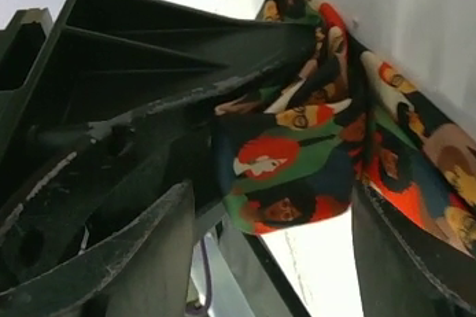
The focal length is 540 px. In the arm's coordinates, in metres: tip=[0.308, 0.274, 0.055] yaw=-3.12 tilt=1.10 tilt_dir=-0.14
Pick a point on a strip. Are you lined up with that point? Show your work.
Strip: pixel (461, 202)
Going straight down, the gripper lands at: (383, 150)
Error right in the picture: about 0.030 m
Error up in the picture: about 0.006 m (measured in the arm's xy plane; from this camera angle, the point appears below the landing spot)
Picture right, in the arm's axes = (cos(yaw), sin(yaw)) = (cos(-3.12), sin(-3.12)) = (-1.000, -0.022)
Picture up, in the arm's axes = (-sin(yaw), cos(yaw)) = (0.022, -1.000)
Move = error right * picture right + error up * picture up = 0.030 * (-1.000, -0.022) + 0.006 * (0.022, -1.000) = (-0.030, -0.007) m
Target = tip + move = (0.308, 0.274) + (-0.030, -0.007) = (0.278, 0.267) m
Length of the move = sqrt((-0.030)^2 + (-0.007)^2) = 0.031 m
Lined up (within 0.02 m)? 0.031 >= 0.02, so no
